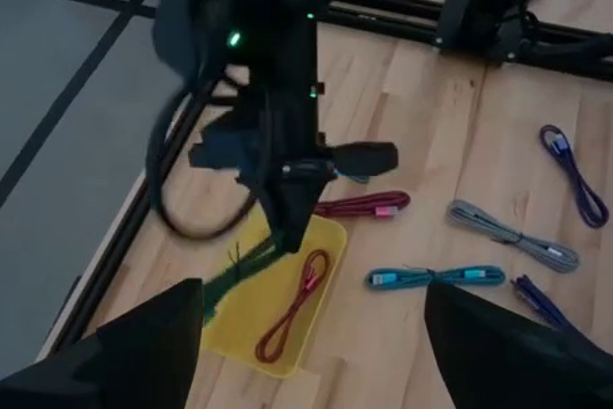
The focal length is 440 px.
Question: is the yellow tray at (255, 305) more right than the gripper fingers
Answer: no

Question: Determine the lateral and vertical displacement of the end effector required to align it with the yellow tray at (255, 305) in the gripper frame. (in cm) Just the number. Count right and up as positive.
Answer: -4.7, -22.0

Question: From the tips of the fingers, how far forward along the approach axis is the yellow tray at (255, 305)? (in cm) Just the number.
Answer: 38.3

